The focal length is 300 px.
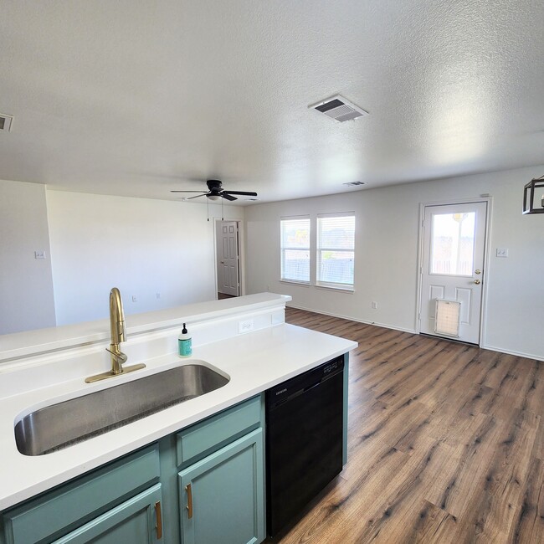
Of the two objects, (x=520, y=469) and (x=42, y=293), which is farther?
(x=42, y=293)

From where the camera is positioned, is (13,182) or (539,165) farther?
(13,182)

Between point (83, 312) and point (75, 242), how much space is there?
1242 mm

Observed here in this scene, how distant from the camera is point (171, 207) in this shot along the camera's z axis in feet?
20.8

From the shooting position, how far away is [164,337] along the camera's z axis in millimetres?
1675

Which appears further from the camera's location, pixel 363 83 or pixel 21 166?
pixel 21 166

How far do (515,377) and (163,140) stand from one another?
4.37 m

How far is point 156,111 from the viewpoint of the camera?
206 centimetres

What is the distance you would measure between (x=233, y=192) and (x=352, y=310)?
10.5 ft

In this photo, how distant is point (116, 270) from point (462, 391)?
18.6 ft

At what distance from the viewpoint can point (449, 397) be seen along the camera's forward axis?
2.91m

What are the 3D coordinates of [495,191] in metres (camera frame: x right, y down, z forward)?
(2.91, -1.05, 3.89)

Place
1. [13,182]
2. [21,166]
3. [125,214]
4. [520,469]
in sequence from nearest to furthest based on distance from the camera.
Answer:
[520,469] < [21,166] < [13,182] < [125,214]

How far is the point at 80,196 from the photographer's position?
17.0 ft

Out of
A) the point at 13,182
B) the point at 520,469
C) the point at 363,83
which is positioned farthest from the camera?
the point at 13,182

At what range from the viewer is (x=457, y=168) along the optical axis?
12.3 feet

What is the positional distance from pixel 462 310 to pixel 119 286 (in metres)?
5.83

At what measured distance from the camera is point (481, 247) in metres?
4.05

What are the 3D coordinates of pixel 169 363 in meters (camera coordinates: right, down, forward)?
(-0.54, 0.48, 1.57)

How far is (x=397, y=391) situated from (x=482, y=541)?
150cm

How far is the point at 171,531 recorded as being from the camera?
1.12 meters

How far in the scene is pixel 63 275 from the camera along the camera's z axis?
5.05 metres

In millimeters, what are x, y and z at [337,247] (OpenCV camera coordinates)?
(1287, -483, 5859)
